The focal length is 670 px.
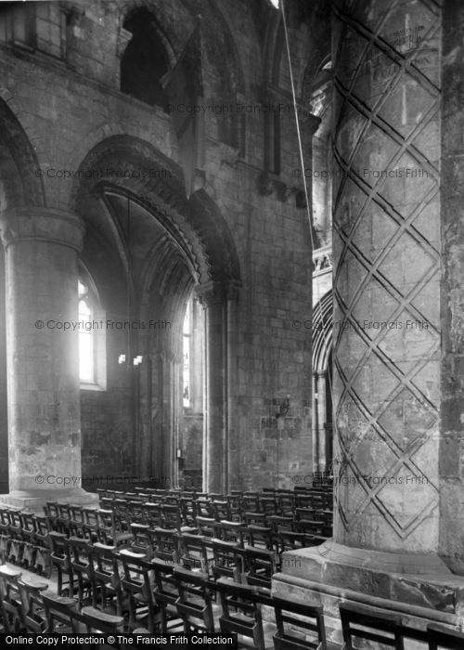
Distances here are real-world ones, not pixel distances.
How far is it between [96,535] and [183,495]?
187 inches

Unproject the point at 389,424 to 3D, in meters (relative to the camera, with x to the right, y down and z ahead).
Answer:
(1.11, 0.71, 4.72)

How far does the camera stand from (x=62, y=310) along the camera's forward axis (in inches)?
501

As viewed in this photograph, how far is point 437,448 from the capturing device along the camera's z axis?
4.61 metres

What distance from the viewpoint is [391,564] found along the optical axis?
4.56 meters

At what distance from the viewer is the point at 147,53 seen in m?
16.4

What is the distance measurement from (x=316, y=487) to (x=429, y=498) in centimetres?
984

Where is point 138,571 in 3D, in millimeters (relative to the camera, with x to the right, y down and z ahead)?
(-742, 1961, 5309)

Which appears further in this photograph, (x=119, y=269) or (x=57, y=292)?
(x=119, y=269)

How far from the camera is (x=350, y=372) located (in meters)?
4.99

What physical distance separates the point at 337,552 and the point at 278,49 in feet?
50.8

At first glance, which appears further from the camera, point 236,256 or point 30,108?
point 236,256

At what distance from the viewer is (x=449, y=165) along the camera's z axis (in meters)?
4.72

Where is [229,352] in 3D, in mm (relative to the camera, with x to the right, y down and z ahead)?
(-58, 679, 16547)

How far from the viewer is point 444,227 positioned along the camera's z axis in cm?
470

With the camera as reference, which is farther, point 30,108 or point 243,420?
point 243,420

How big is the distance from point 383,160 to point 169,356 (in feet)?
65.5

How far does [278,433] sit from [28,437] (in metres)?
7.16

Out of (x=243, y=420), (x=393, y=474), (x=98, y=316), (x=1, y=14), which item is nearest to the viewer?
(x=393, y=474)

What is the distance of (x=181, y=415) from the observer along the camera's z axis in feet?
81.4

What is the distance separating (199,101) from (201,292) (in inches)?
183

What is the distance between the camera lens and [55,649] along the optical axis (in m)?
3.65

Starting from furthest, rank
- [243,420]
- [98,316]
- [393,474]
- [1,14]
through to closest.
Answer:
[98,316] > [243,420] > [1,14] > [393,474]
